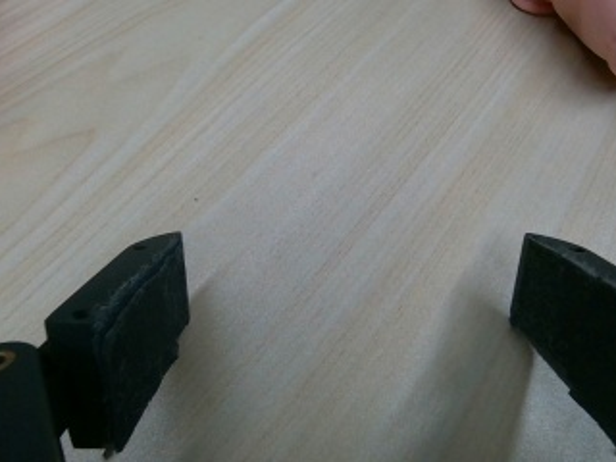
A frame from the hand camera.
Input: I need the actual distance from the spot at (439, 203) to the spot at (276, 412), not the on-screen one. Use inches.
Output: 2.8 inches
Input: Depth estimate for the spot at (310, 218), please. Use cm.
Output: 11.6 centimeters
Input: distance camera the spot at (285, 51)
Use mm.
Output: 149 millimeters
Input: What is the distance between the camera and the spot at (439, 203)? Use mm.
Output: 119 millimeters
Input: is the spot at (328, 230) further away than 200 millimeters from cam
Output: no
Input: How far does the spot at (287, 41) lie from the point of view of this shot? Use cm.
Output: 15.1 centimeters
